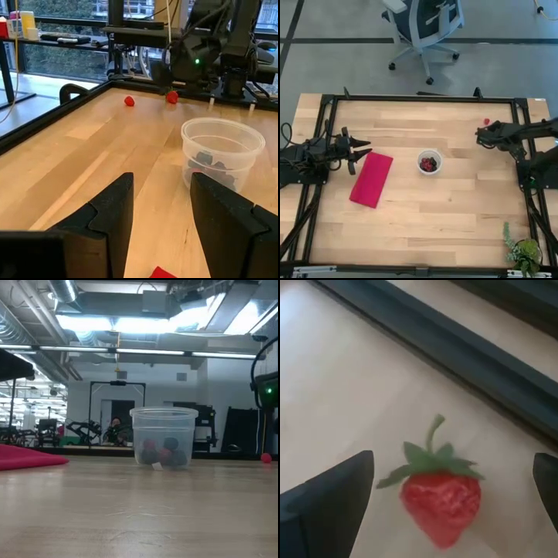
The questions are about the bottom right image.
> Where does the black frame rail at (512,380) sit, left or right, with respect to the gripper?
right
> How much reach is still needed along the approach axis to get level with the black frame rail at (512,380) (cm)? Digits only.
2.8
